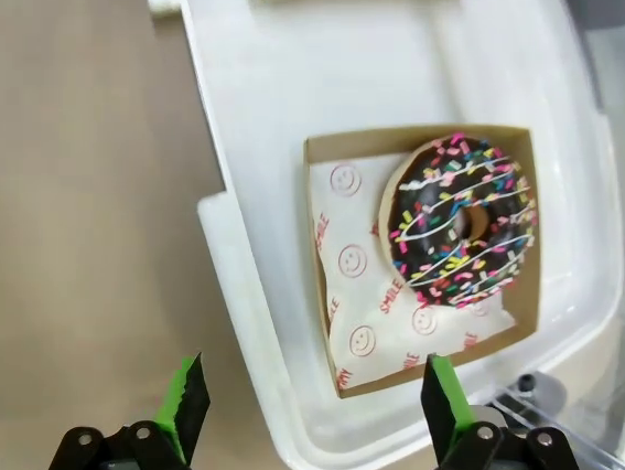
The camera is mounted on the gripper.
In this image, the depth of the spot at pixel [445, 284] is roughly 199 mm.
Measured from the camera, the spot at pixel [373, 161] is 211 mm away.
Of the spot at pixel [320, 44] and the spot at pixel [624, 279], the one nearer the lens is the spot at pixel [320, 44].
